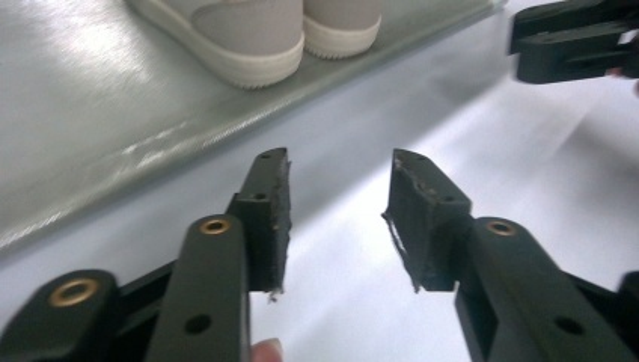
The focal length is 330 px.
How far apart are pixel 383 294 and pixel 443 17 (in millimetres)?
256

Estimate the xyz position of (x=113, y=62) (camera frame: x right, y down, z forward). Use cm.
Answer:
(-12.1, -7.0, 19.0)

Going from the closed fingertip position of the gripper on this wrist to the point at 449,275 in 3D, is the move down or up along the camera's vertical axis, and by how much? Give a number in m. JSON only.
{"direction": "down", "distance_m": 0.028}

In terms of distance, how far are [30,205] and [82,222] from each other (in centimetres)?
2.2

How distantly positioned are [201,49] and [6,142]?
0.106 meters

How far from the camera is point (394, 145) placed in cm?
20.2

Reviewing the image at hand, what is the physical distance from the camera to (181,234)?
0.486ft

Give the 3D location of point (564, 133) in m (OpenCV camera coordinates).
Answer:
(0.184, -0.036, 0.244)

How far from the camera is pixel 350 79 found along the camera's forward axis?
22.6 centimetres

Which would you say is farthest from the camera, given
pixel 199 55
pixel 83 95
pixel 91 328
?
pixel 199 55

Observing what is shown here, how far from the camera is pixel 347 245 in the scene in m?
0.162

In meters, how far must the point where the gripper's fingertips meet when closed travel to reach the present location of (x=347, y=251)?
0.066

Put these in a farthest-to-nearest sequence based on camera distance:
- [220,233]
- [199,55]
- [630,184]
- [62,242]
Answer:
[630,184] → [199,55] → [62,242] → [220,233]

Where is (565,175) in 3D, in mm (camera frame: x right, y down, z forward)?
(167, -4, 220)

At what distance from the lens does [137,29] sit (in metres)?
0.208

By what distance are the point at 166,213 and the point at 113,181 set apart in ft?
0.096

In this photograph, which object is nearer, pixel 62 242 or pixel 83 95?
pixel 62 242

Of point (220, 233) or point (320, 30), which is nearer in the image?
point (220, 233)

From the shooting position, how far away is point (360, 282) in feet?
0.505

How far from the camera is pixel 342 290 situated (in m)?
0.150

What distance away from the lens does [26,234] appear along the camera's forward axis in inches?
5.22

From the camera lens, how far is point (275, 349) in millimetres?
131

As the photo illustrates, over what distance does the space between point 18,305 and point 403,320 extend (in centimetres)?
15.4

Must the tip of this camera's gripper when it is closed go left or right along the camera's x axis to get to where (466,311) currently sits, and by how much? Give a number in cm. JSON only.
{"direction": "right", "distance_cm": 2.8}

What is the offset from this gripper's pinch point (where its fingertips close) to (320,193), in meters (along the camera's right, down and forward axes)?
(-0.004, 0.011, 0.067)

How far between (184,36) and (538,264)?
0.211 m
